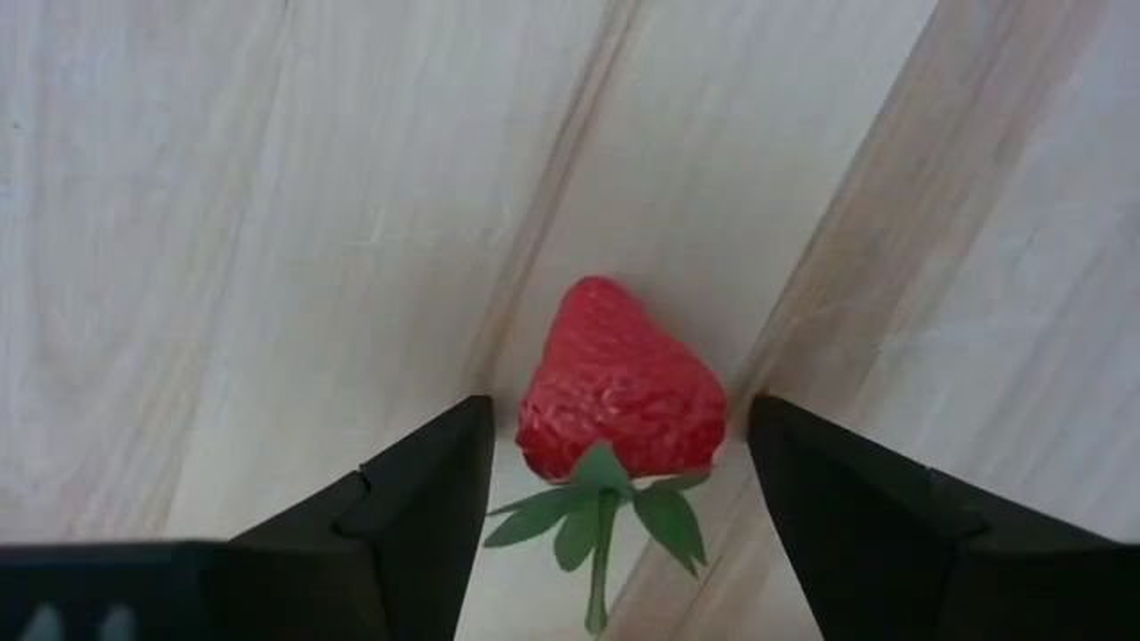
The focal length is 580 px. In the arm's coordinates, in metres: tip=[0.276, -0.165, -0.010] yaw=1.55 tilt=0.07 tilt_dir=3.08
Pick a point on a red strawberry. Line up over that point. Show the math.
Red strawberry: at (620, 387)
Where the gripper would land: (627, 426)
Offset right in the image ≈ -0.003 m
Offset up in the image ≈ 0.016 m
Image right, in the arm's axes = (cos(yaw), sin(yaw)) = (cos(1.55), sin(1.55)) = (0.021, 1.000)
Image up, in the arm's axes = (-sin(yaw), cos(yaw)) = (-1.000, 0.021)
Move = offset right × image right + offset up × image up = -0.003 × (0.021, 1.000) + 0.016 × (-1.000, 0.021) = (-0.016, -0.003) m
New position = tip + move = (0.276, -0.165) + (-0.016, -0.003) = (0.260, -0.168) m
Distance to move = √((-0.016)² + (-0.003)²) = 0.016 m
Lined up already (within 0.02 m)? 0.016 < 0.02, so yes
